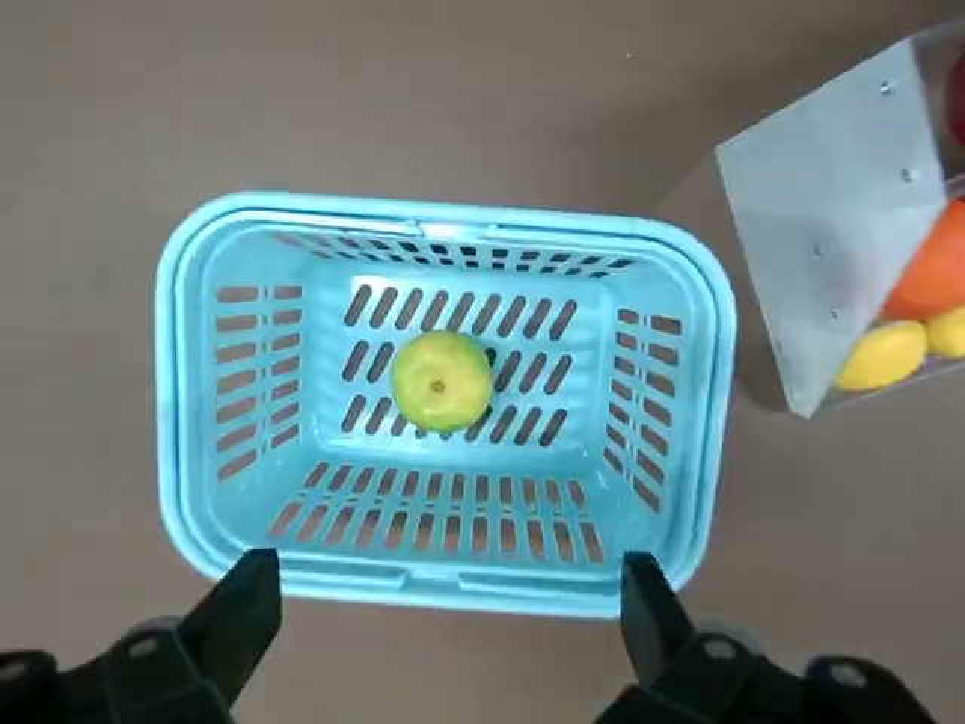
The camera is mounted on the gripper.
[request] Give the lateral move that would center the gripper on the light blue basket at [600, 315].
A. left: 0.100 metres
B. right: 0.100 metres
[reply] B.
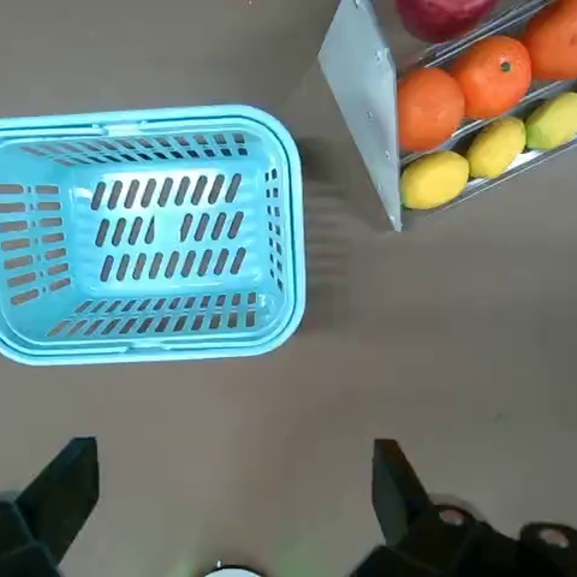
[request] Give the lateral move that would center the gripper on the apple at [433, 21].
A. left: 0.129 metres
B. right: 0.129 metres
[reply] B.
